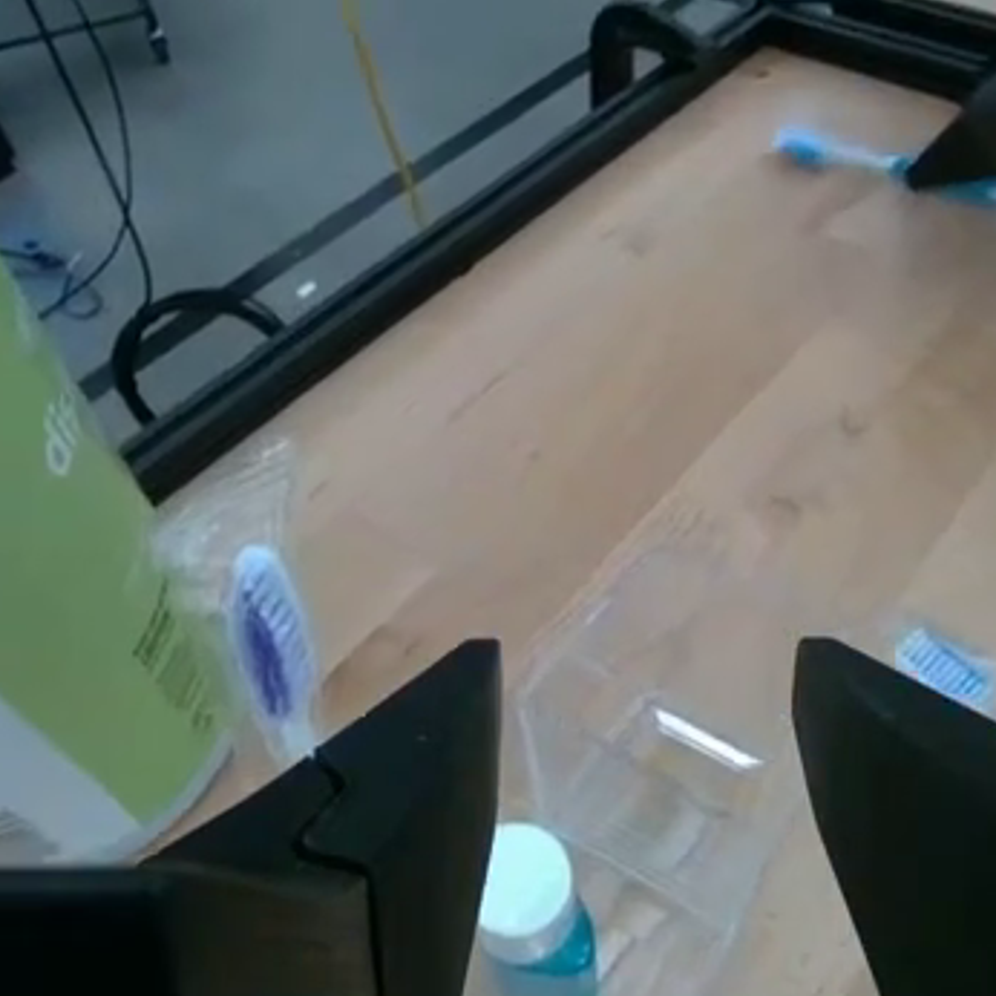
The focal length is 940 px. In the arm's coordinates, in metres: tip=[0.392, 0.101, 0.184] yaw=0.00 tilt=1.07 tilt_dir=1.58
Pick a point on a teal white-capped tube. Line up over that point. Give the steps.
Teal white-capped tube: pixel (533, 916)
Going straight down, the gripper lands at: (611, 977)
Gap right in the image ≈ -0.017 m
Gap up in the image ≈ 0.003 m
Image right, in the arm's axes = (cos(yaw), sin(yaw)) = (cos(0.00), sin(0.00)) = (1.000, 0.000)
Image up, in the arm's axes = (-sin(yaw), cos(yaw)) = (0.000, 1.000)
Move = gap right * image right + gap up * image up = -0.017 * (1.000, 0.000) + 0.003 * (0.000, 1.000) = (-0.017, 0.003) m
Goal = tip + move = (0.392, 0.101) + (-0.017, 0.003) = (0.375, 0.104) m
Distance to move = sqrt((-0.017)^2 + 0.003^2) = 0.017 m
Lined up before moving (within 0.02 m)? 0.017 < 0.02, so yes
